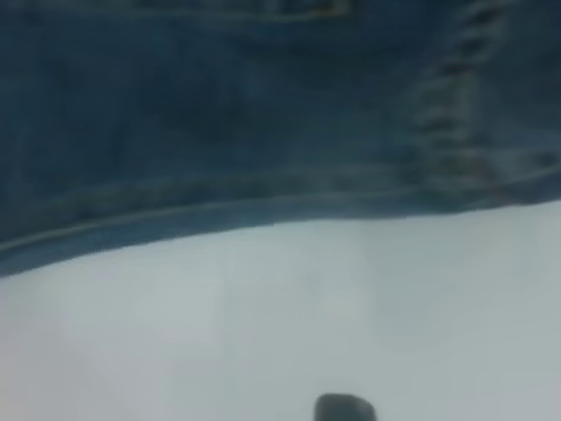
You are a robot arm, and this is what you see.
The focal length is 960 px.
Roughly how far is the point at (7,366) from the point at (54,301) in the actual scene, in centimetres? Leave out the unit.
3.6

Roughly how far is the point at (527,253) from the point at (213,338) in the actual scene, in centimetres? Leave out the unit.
10.4

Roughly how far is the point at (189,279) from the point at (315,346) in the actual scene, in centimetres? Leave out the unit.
4.8

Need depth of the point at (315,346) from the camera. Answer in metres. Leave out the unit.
0.286

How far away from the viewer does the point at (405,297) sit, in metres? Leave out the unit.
0.270

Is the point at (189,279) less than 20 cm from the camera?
no

